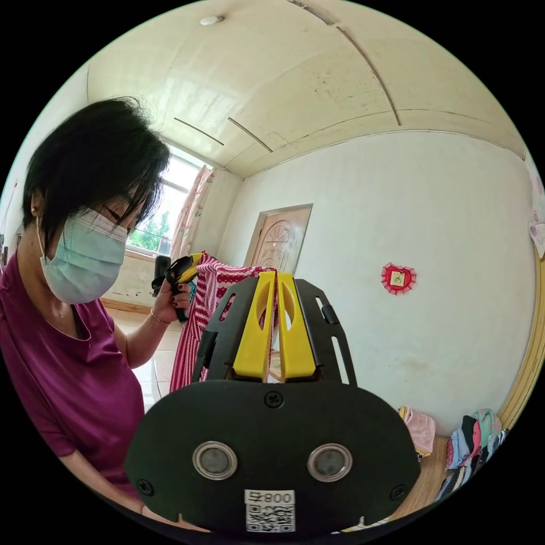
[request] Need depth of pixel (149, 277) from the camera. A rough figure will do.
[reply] about 3.0m
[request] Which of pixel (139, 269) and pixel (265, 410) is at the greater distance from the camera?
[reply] pixel (139, 269)
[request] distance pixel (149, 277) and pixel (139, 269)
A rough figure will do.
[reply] about 0.3m
